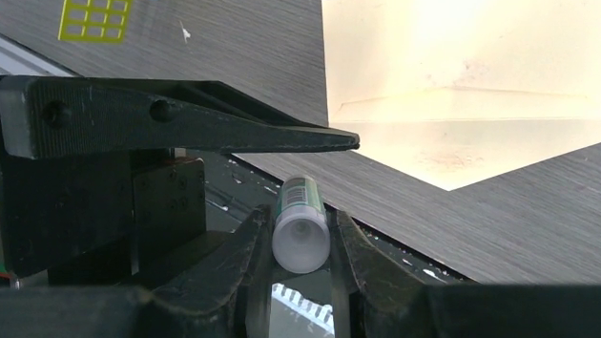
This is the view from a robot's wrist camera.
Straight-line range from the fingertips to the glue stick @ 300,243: 2.2 centimeters.
